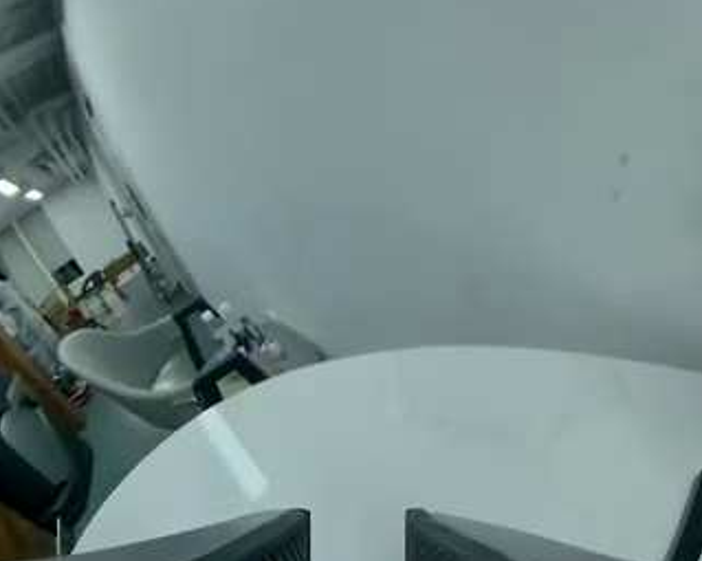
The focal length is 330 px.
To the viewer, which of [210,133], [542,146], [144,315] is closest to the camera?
[542,146]

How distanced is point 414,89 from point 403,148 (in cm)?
6.6

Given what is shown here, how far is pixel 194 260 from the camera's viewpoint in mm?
1783

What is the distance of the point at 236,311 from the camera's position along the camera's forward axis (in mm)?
981

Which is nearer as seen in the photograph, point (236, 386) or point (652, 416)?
point (652, 416)

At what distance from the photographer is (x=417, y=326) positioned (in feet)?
1.71

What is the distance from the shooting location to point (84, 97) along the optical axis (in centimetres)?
206.2

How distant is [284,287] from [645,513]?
0.86m

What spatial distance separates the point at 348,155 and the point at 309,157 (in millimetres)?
93

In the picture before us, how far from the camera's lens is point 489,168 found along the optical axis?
30.1cm

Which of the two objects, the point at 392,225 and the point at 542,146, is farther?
the point at 392,225

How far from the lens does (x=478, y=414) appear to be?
23.4cm

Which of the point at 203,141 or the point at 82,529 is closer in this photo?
the point at 203,141

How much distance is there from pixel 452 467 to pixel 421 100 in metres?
0.33

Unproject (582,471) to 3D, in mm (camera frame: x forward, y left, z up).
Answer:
(167, -152, -118)

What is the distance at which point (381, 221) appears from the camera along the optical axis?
45.9 centimetres

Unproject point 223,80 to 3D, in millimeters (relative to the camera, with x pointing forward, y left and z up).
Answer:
(562, 226, 368)

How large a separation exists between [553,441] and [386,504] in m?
0.13

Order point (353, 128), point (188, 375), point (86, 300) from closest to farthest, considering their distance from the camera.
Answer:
1. point (353, 128)
2. point (188, 375)
3. point (86, 300)

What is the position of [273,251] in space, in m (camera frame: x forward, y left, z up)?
(0.811, 0.186, 0.072)

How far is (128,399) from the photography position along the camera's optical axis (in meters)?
0.61

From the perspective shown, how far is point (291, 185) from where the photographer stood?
23.06 inches

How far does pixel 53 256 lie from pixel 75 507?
12.689 ft
